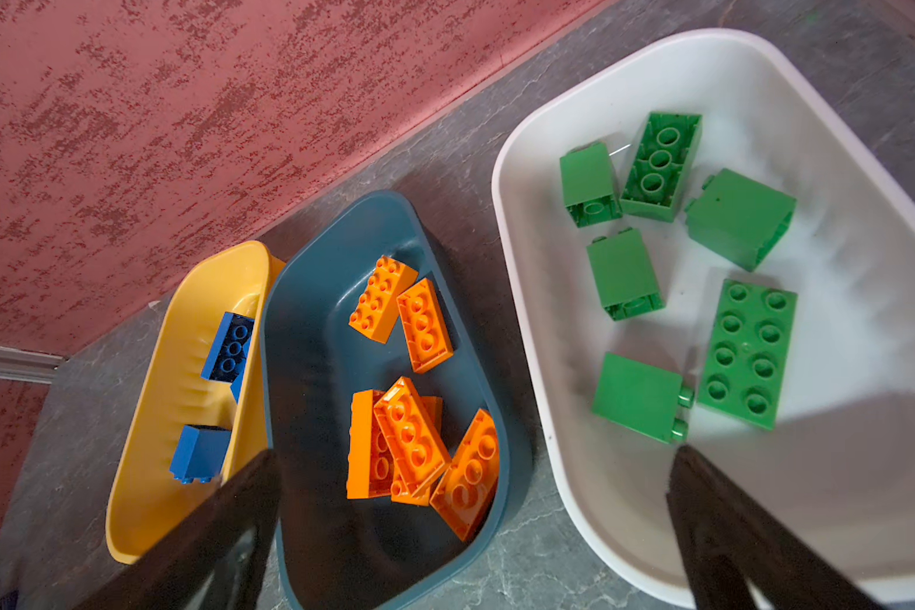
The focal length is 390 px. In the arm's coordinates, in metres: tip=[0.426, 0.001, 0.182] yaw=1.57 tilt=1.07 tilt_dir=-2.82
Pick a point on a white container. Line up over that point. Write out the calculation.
White container: pixel (894, 465)
Going straight down, the gripper lands at: (602, 478)
Offset right in the picture ≈ 0.118 m
Offset up in the picture ≈ 0.003 m
Picture right, in the arm's axes = (cos(yaw), sin(yaw)) = (cos(1.57), sin(1.57)) = (0.001, 1.000)
Picture up, in the arm's axes = (-sin(yaw), cos(yaw)) = (-1.000, 0.001)
Move = offset right × picture right + offset up × picture up = 0.118 × (0.001, 1.000) + 0.003 × (-1.000, 0.001) = (-0.003, 0.118) m
New position = tip + move = (0.426, 0.001) + (-0.003, 0.118) = (0.423, 0.119) m
Length of the move = √((-0.003)² + 0.118²) = 0.118 m
Lined up before the move (within 0.02 m)? 0.118 ≥ 0.02, so no
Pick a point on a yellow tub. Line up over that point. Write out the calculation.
Yellow tub: pixel (229, 283)
Going straight down, the gripper lands at: (602, 478)
Offset right in the picture ≈ -0.375 m
Offset up in the picture ≈ 0.186 m
Picture right, in the arm's axes = (cos(yaw), sin(yaw)) = (cos(1.57), sin(1.57)) = (0.001, 1.000)
Picture up, in the arm's axes = (-sin(yaw), cos(yaw)) = (-1.000, 0.001)
Move = offset right × picture right + offset up × picture up = -0.375 × (0.001, 1.000) + 0.186 × (-1.000, 0.001) = (-0.186, -0.375) m
New position = tip + move = (0.426, 0.001) + (-0.186, -0.375) = (0.240, -0.374) m
Length of the move = √((-0.186)² + (-0.375)²) = 0.419 m
Lined up before the move (within 0.02 m)? 0.419 ≥ 0.02, so no
